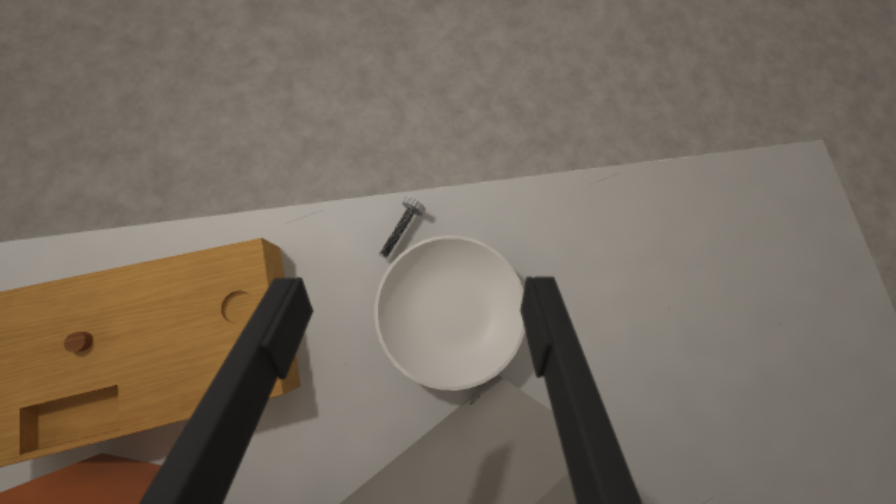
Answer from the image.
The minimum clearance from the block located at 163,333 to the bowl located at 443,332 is 8.0 centimeters.
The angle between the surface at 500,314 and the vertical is 54 deg.
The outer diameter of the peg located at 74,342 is 1.5 centimeters.
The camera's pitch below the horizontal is 77 deg.
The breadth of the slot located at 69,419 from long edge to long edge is 3.3 centimeters.
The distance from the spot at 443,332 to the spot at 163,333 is 23.2 centimeters.
